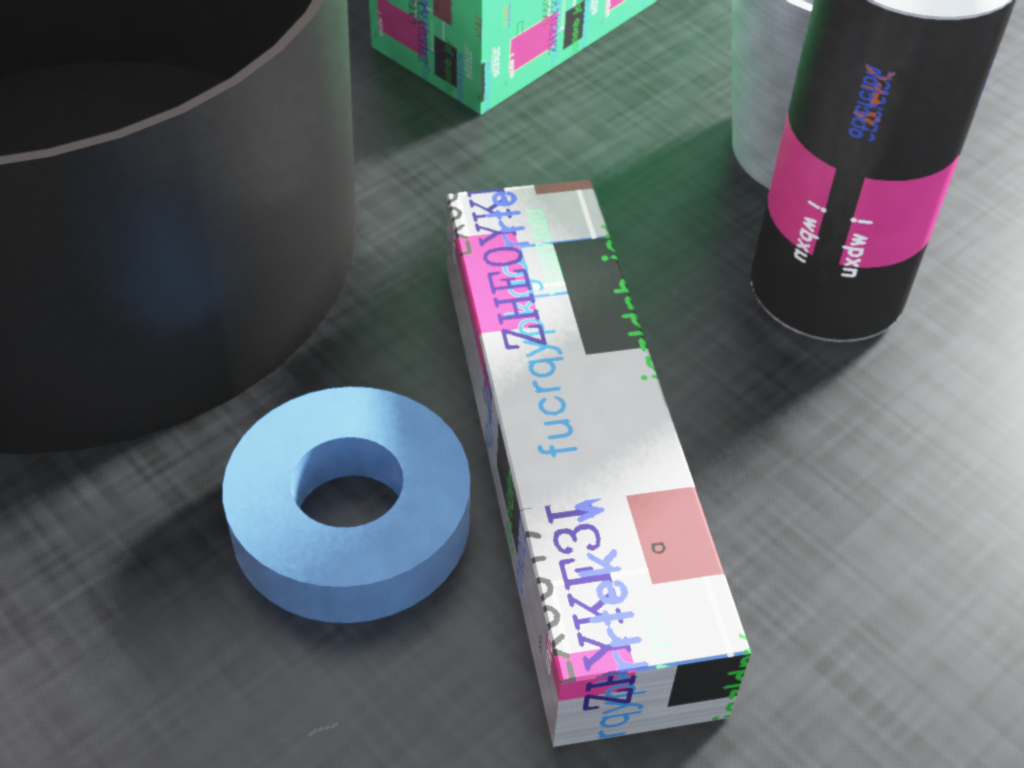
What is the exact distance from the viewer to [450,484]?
0.388 metres

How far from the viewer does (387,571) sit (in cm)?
36.8

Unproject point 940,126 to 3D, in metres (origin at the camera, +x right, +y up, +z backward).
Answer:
(0.121, 0.072, -0.382)

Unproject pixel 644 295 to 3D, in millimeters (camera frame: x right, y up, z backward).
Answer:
(45, 30, -465)

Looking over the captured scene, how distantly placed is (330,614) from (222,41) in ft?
0.808

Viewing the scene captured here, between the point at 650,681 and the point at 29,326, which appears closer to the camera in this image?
the point at 650,681

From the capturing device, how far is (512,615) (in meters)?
0.382

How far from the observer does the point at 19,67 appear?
525mm

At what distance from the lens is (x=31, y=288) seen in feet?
1.179

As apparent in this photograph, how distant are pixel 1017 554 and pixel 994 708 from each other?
0.053 metres

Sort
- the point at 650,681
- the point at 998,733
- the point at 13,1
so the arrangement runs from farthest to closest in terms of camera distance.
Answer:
the point at 13,1 → the point at 998,733 → the point at 650,681

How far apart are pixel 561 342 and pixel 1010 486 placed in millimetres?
146

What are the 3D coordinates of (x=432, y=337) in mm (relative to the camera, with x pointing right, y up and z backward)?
(-26, 15, -449)

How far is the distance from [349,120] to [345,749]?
0.197 m

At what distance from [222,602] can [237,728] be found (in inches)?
1.54

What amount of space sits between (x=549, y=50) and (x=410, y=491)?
0.225 m

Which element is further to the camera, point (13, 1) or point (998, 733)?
point (13, 1)

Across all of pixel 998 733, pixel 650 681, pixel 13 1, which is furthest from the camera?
pixel 13 1

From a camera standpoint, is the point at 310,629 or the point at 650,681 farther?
the point at 310,629

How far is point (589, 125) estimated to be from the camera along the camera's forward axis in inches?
20.59

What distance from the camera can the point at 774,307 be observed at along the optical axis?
0.451 meters

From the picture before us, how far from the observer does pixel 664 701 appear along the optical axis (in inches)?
13.70

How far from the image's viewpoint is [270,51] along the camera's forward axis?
359 mm
